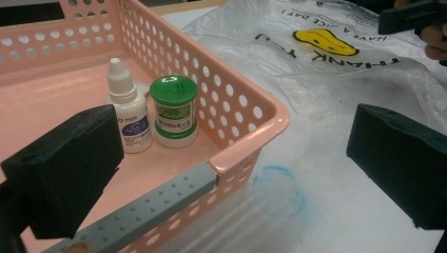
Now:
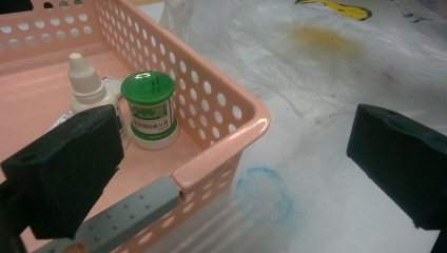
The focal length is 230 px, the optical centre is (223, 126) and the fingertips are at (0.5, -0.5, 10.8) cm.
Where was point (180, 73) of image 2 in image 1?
[203, 77]
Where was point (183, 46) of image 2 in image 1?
[207, 53]
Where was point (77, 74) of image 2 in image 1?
[114, 76]
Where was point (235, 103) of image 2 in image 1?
[256, 104]
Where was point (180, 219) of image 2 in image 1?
[204, 210]
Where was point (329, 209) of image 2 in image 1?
[340, 205]
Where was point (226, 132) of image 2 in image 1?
[245, 131]
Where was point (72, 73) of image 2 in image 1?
[110, 75]
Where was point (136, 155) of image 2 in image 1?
[158, 153]
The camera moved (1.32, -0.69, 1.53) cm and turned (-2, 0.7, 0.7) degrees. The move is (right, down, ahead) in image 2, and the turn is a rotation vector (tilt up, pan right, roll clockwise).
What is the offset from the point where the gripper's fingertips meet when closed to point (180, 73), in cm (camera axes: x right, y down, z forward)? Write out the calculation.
Same point in image 1: (203, 77)
Lens distortion: small
With the camera's turn undone = (203, 77) rotated by (2, -0.7, -0.7) degrees = (199, 69)
Parallax in x = 199 - 180 = 19 px
Pixels from centre = 199 - 223 = -24 px
Depth = (focal length × move right - pixels from centre × move ahead) / parallax = (230 × 1.32 - (-24) × 1.53) / 19 = (303.6 - (-36.72)) / 19 = 340.32 / 19 = 17.9 cm
Right of the camera = (x - centre x) × depth / focal length = (180 - 223) × 17.9 / 230 = -3.3 cm
Down from the camera = (y - centre y) × depth / focal length = (73 - 126) × 17.9 / 230 = -4.1 cm
Offset = (right, down, depth) - fingertips = (-3.3, -4.1, 17.9) - (0.5, -0.5, 10.8) = (-3.8, -3.6, 7.1) cm
Between the fingers? no
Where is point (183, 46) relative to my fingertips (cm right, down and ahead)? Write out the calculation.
Same point in image 1: (207, 53)
Lens distortion: small
With the camera's turn undone = (207, 53) rotated by (2, -0.7, -0.7) degrees = (203, 44)
Parallax in x = 203 - 183 = 20 px
Pixels from centre = 203 - 223 = -20 px
Depth = (focal length × move right - pixels from centre × move ahead) / parallax = (230 × 1.32 - (-20) × 1.53) / 20 = (303.6 - (-30.6)) / 20 = 334.2 / 20 = 16.7 cm
Right of the camera = (x - centre x) × depth / focal length = (183 - 223) × 16.7 / 230 = -2.9 cm
Down from the camera = (y - centre y) × depth / focal length = (46 - 126) × 16.7 / 230 = -5.8 cm
Offset = (right, down, depth) - fingertips = (-2.9, -5.8, 16.7) - (0.5, -0.5, 10.8) = (-3.4, -5.3, 5.9) cm
Between the fingers? no
